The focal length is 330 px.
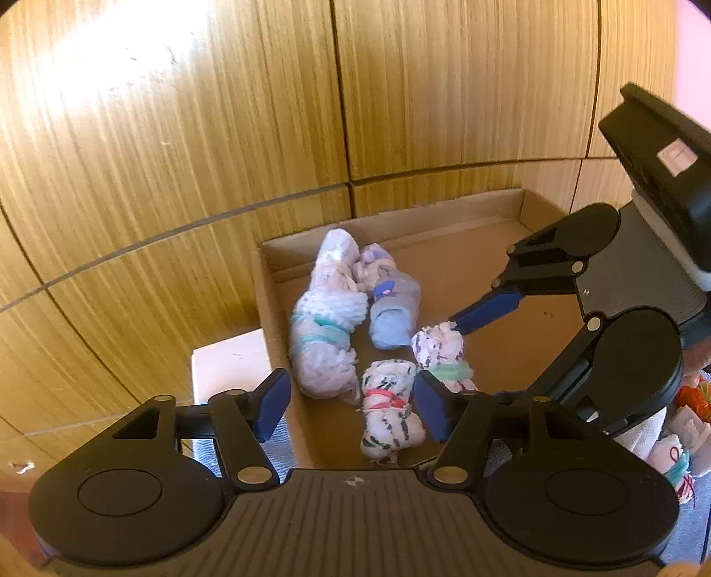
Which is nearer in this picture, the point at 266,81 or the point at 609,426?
the point at 609,426

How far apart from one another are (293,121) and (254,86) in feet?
0.148

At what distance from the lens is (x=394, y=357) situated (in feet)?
0.773

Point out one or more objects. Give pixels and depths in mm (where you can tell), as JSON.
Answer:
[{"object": "red band", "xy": [395, 400]}, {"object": "teal band", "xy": [325, 329]}, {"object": "pale block", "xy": [231, 360], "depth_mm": 254}, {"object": "cardboard box", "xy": [480, 249], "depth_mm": 334}, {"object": "green band", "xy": [453, 370]}]

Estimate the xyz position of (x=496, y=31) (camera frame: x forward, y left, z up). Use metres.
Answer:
(0.227, -0.132, 0.260)

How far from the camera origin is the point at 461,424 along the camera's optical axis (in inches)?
3.15

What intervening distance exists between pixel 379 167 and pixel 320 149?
0.058m

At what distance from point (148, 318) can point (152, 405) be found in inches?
11.16

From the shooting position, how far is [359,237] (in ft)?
1.067

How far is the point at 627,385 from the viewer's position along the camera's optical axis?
97mm

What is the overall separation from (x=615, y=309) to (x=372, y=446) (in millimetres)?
141

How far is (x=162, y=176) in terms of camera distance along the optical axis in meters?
0.233

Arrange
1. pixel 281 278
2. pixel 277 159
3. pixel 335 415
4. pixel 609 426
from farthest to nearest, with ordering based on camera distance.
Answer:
pixel 281 278 → pixel 277 159 → pixel 335 415 → pixel 609 426

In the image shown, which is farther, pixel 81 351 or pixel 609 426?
pixel 81 351

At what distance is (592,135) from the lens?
0.331 m

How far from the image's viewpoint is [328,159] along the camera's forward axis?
27.0cm

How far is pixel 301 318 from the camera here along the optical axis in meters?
0.222

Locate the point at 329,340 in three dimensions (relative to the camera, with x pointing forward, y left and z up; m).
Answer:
(0.214, 0.020, -0.027)
